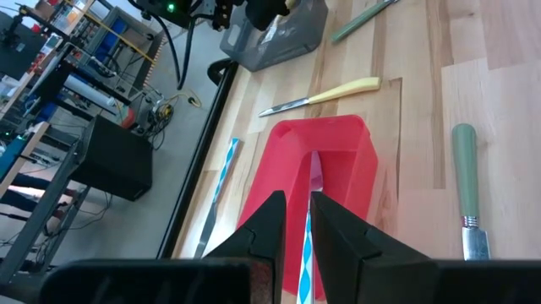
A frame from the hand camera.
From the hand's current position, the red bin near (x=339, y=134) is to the right.
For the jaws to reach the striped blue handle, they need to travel 2.0 cm to the right, 11.6 cm down and 10.9 cm forward.
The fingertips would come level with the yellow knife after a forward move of 31.7 cm.
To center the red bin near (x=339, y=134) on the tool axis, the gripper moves 6.8 cm to the right and 3.4 cm down.
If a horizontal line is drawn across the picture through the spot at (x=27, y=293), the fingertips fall above it.
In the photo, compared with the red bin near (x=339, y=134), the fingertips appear lower.
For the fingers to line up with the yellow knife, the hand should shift 6.7 cm to the right.
